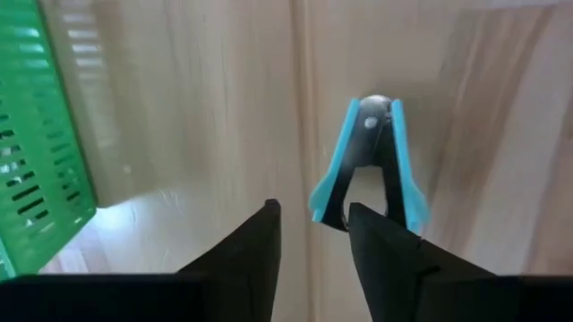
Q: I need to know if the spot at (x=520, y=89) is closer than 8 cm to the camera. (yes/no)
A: no
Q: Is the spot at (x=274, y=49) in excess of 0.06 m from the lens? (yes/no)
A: yes
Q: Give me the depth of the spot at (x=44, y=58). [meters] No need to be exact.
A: Depth: 0.16 m.
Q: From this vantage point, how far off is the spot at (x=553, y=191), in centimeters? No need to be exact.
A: Estimated at 14 cm.
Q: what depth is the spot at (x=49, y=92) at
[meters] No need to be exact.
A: 0.16 m from the camera.
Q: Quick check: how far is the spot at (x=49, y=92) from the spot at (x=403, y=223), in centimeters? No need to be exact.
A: Approximately 20 cm.
